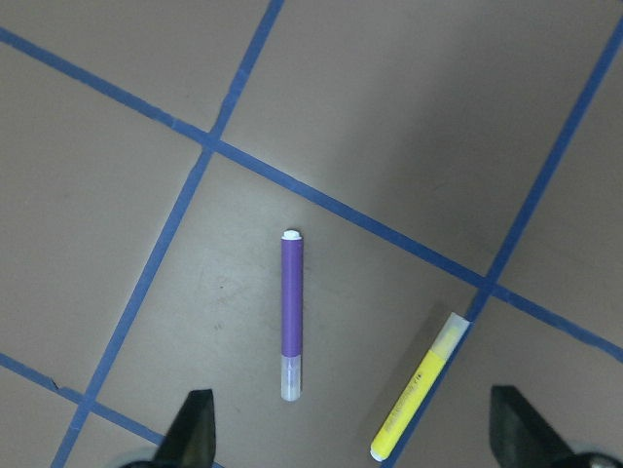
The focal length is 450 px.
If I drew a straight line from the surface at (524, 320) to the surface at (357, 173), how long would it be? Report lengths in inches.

6.9in.

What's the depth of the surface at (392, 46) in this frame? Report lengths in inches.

13.3in.

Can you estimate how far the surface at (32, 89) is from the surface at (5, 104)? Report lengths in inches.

1.0in.

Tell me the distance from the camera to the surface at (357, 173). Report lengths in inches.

13.7in.

